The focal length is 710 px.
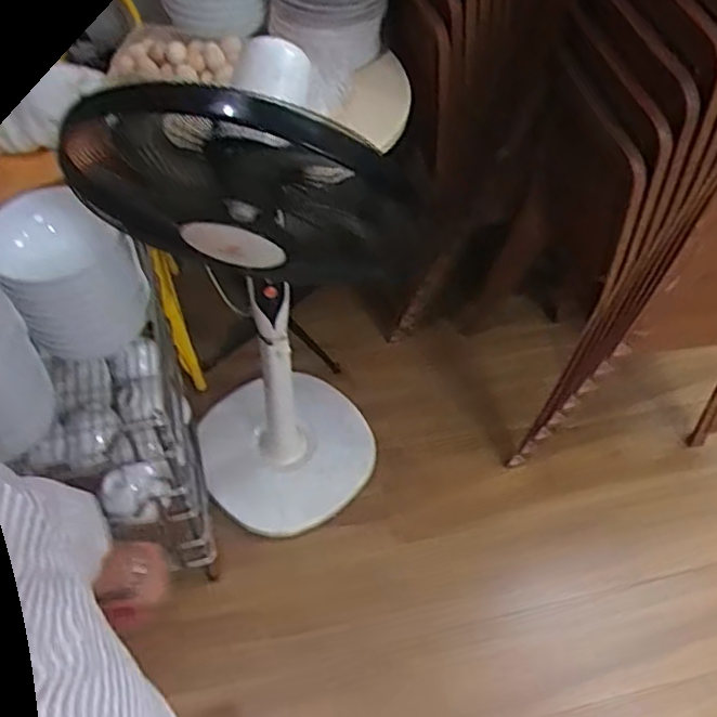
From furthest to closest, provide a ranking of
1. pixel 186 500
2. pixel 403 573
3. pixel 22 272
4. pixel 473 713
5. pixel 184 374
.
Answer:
pixel 184 374 → pixel 403 573 → pixel 473 713 → pixel 186 500 → pixel 22 272

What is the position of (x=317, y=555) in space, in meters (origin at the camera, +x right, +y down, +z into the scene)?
(-0.086, 0.414, 1.504)

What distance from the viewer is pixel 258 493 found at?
1585 millimetres

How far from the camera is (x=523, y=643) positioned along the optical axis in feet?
4.633

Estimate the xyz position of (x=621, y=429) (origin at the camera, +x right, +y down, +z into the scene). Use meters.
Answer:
(0.628, 0.170, 1.707)

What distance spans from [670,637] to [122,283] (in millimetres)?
1238

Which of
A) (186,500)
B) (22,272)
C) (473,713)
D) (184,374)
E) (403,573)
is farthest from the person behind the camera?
(184,374)

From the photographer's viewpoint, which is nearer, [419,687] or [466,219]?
[419,687]

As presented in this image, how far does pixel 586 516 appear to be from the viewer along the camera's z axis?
1.572 m

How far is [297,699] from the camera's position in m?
1.310

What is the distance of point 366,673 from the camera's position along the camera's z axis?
53.00 inches

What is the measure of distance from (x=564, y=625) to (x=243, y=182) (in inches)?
43.35

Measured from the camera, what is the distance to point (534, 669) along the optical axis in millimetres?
1378

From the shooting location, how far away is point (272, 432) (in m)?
1.604

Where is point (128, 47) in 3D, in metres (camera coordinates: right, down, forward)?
(-0.391, -0.530, 1.214)

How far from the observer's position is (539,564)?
1.512 m

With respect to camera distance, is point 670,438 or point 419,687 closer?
point 419,687

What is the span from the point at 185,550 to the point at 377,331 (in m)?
0.732

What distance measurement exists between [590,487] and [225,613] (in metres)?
0.839

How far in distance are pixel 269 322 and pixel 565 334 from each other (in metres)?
0.941

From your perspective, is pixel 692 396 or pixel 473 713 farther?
pixel 692 396

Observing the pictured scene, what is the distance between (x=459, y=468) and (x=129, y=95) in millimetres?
1161

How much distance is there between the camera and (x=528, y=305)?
183.1 cm
